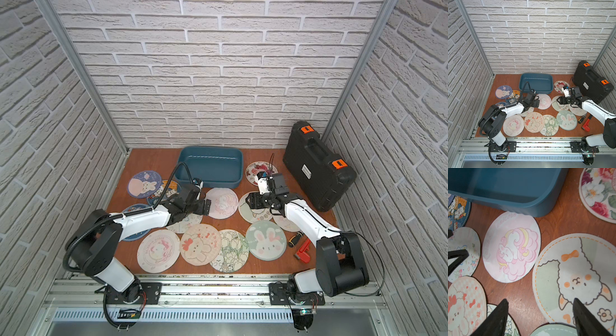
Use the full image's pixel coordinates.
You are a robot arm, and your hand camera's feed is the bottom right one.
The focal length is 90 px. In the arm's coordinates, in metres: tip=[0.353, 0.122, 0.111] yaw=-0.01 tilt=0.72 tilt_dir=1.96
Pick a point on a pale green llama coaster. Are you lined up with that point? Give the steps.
Pale green llama coaster: pixel (582, 278)
Spot straight below the gripper: (558, 287)
Gap right in the image ≈ 0.046 m
Gap up in the image ≈ 0.017 m
Image right, in the arm's axes = (cos(yaw), sin(yaw)) = (cos(-0.01), sin(-0.01)) = (1.000, -0.010)
Image up, in the arm's axes = (-sin(yaw), cos(yaw)) = (0.010, 1.000)
Move = gap right * image right + gap up * image up = 0.046 * (1.000, -0.010) + 0.017 * (0.010, 1.000) = (0.046, 0.017) m
Target = tip + move = (0.353, 0.122) + (0.046, 0.017) = (0.399, 0.139) m
Distance to move = sqrt(0.046^2 + 0.017^2) = 0.049 m
Lined up (within 0.02 m)? 0.049 >= 0.02, so no
